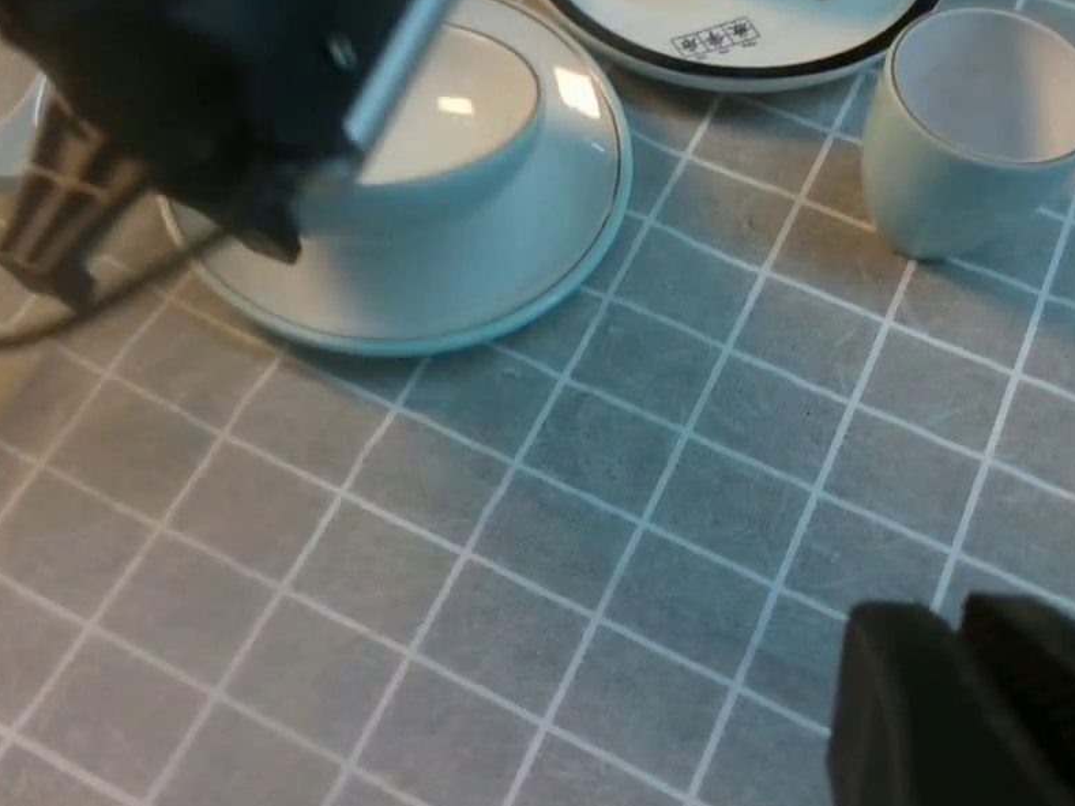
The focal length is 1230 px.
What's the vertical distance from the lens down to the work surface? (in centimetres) Roughly 39.1 cm
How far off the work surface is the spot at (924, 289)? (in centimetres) Roughly 0.0 cm
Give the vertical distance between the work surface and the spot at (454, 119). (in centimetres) Roughly 6.9 cm
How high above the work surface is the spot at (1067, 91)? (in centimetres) Roughly 7.0 cm
